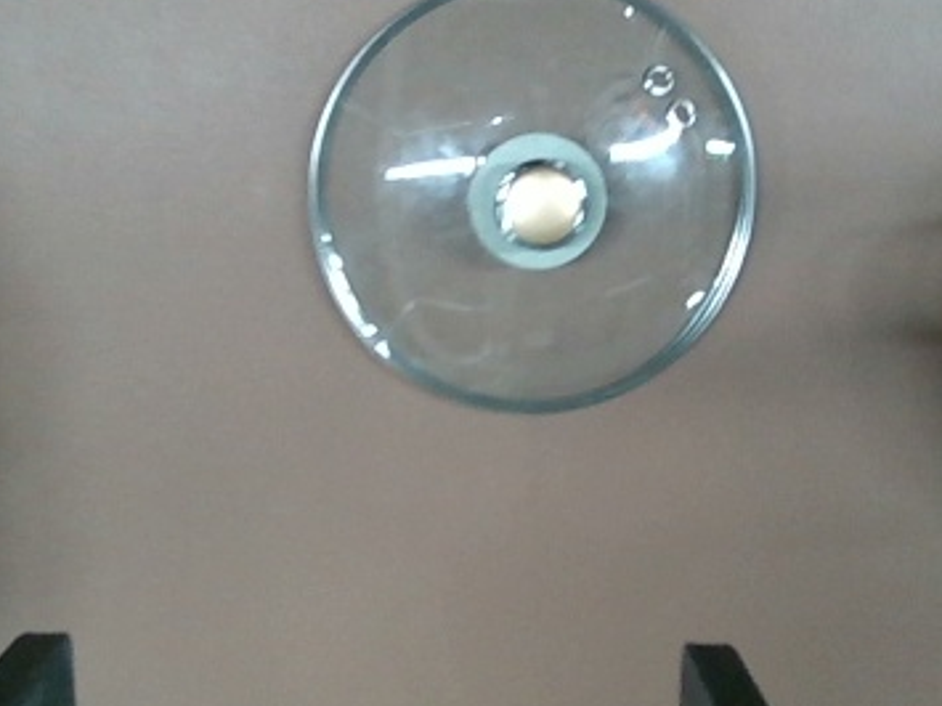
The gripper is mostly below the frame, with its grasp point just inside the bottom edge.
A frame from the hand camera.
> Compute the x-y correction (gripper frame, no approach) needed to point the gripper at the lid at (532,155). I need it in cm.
right 5.7 and up 11.1
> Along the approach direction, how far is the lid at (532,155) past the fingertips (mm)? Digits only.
401
